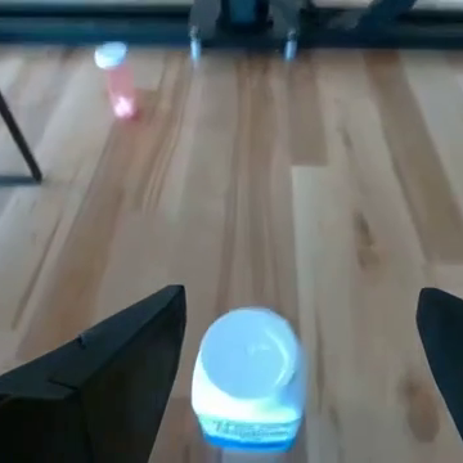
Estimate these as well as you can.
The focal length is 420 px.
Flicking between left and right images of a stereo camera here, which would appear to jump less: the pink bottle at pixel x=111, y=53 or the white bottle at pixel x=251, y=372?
The pink bottle
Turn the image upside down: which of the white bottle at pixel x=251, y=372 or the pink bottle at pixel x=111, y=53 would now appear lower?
The pink bottle
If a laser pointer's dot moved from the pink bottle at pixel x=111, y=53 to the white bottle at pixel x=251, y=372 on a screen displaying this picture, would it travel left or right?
Right
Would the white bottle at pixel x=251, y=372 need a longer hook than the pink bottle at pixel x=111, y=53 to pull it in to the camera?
No
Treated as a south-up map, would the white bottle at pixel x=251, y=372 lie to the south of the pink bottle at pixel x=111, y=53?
No
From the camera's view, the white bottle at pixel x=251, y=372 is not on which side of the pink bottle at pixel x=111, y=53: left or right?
Left
